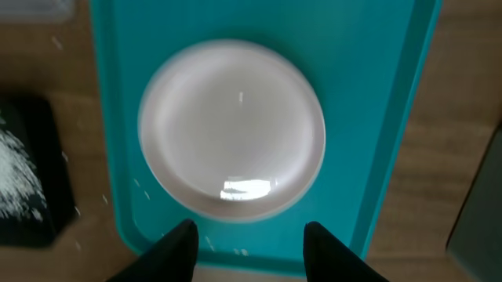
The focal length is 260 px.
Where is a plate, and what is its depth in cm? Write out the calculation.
Position in the image: (232, 133)
Edge pixels: (139, 130), (324, 130)
Size in pixels = 324 - 139 = 185 px
True size ≈ 19.0 cm
Depth = focal length · true size / size in pixels = 260 · 19.0 / 185 = 26.7 cm
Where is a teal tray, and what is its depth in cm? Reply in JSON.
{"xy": [354, 42], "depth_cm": 23.2}
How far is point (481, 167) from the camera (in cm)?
26.2
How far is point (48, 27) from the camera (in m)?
0.251
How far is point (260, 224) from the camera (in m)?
0.308
